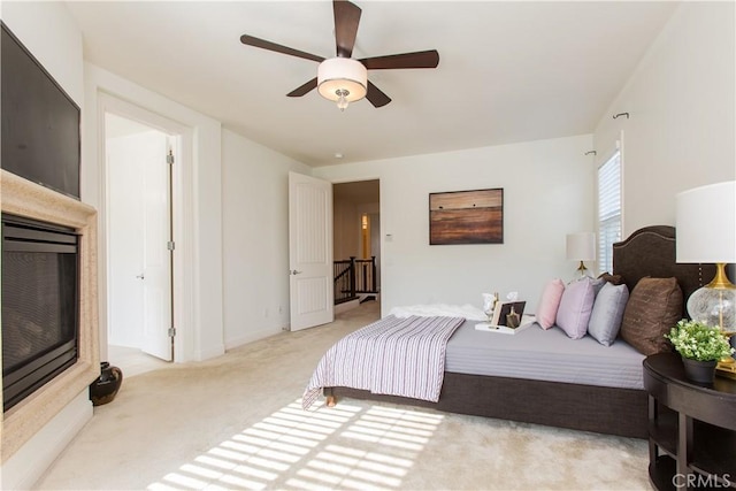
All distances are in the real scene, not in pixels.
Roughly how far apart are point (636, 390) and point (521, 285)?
2938 millimetres

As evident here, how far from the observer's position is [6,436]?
1402 millimetres

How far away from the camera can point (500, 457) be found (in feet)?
6.43

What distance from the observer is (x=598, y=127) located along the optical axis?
419cm

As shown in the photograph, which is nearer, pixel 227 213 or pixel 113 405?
pixel 113 405

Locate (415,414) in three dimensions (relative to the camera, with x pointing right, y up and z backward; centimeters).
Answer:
(33, -117, -252)

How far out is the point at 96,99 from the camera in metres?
2.88

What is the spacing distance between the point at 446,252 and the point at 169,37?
404 cm

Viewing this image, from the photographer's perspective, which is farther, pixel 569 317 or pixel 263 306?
pixel 263 306

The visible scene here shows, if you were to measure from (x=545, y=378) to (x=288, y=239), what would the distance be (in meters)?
4.07

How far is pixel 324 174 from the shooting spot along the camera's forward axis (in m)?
6.12

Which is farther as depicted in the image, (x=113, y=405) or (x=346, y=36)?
(x=113, y=405)

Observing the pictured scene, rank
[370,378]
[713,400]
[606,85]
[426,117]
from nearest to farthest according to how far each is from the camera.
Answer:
[713,400], [370,378], [606,85], [426,117]

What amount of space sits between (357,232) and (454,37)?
26.5ft

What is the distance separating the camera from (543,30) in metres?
2.41

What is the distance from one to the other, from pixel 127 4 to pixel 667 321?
3597mm

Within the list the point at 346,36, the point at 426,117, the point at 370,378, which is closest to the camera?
the point at 346,36

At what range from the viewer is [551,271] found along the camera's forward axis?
4.76 m

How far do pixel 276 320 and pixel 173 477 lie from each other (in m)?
3.32

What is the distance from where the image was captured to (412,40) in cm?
250

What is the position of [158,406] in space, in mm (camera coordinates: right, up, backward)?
(-1535, -1178, -2656)

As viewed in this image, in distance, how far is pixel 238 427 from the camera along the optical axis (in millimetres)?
2330

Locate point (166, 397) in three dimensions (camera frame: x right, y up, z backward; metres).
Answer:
(-1.57, -1.18, -2.83)
